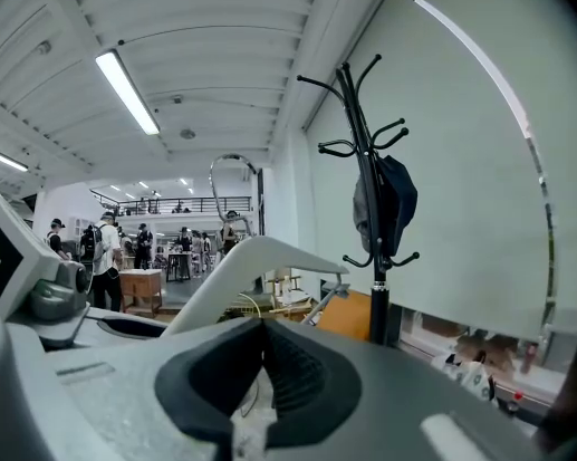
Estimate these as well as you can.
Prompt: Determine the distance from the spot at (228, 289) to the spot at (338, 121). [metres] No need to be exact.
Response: Around 1.68 metres

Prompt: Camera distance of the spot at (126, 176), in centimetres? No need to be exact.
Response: Around 244 centimetres

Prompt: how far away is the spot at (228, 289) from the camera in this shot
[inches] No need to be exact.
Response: Around 5 inches

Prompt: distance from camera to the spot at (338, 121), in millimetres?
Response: Around 1359 millimetres

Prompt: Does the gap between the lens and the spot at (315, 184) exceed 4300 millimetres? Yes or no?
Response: No

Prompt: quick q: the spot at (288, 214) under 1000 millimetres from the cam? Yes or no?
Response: No

